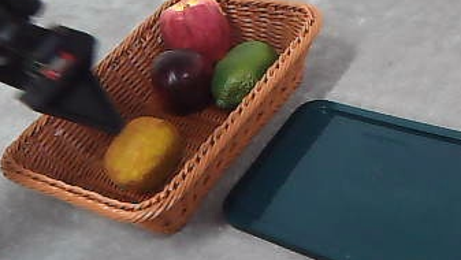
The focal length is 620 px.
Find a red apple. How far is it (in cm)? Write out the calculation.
Pixel: (197, 25)
Edges: (177, 48), (220, 6)
Apparent size = sqrt((220 - 177)^2 + (48 - 6)^2) = 60 px
Physical size: about 6.1 cm
Distance from the camera = focal length * physical size / apparent size = 620 * 6.1 / 60 = 63.0 cm
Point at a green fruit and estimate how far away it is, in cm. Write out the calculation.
Pixel: (242, 73)
Edges: (213, 101), (262, 42)
Apparent size = sqrt((262 - 213)^2 + (101 - 42)^2) = 77 px
Physical size: about 7.5 cm
Distance from the camera = focal length * physical size / apparent size = 620 * 7.5 / 77 = 60.4 cm
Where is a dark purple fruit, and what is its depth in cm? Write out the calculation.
Pixel: (181, 75)
Edges: (181, 49), (181, 114)
Apparent size = 114 - 49 = 65 px
Physical size: about 6.1 cm
Distance from the camera = focal length * physical size / apparent size = 620 * 6.1 / 65 = 58.2 cm
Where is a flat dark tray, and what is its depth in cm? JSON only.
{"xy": [406, 207], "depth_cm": 48.9}
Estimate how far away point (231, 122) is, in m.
0.516
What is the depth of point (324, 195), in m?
0.515
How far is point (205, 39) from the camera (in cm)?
61.1
